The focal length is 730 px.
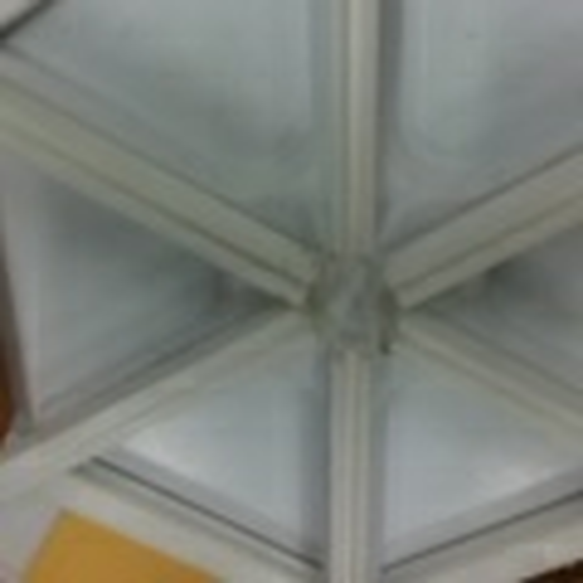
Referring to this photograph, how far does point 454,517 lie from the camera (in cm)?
18.0

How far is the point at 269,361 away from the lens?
0.15 metres

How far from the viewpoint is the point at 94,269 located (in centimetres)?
15.5

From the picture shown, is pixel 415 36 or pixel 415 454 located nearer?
pixel 415 36

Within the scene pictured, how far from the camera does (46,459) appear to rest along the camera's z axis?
0.16 m

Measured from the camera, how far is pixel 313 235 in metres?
0.14

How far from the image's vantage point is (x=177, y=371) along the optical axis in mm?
149

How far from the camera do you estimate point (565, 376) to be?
15.7 cm

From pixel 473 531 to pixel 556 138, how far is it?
9.7cm

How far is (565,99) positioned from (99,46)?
3.34 inches

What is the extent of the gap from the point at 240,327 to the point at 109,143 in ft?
0.14

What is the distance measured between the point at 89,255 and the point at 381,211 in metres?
0.06

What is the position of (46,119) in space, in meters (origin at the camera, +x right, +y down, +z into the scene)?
(-0.048, -0.035, 0.134)

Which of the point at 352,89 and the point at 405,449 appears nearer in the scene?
the point at 352,89

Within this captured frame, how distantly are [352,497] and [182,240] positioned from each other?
6.7 centimetres

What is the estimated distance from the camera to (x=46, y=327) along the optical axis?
0.528 ft

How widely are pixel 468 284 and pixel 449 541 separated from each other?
0.07 meters

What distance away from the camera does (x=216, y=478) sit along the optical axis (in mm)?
181

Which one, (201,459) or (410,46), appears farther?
(201,459)

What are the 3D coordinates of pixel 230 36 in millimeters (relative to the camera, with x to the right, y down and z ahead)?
(-15, -49, 132)

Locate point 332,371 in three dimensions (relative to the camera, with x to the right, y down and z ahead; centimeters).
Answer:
(0.3, 1.2, 14.9)
